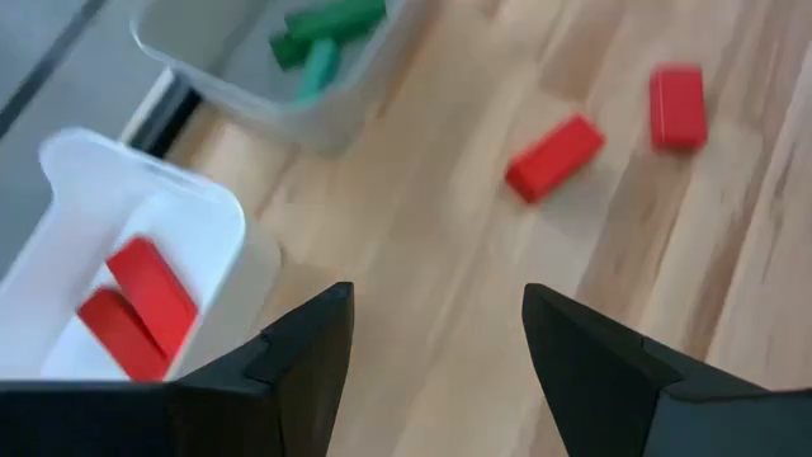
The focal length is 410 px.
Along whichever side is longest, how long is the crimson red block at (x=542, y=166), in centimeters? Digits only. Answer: 6.6
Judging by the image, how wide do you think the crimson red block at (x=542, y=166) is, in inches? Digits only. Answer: 1.2
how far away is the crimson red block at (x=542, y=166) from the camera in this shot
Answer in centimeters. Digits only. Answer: 26.8
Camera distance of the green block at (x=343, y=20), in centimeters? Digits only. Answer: 30.6
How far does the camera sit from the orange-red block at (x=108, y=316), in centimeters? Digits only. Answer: 27.4
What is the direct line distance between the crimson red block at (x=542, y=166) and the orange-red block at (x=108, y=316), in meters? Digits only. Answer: 0.306
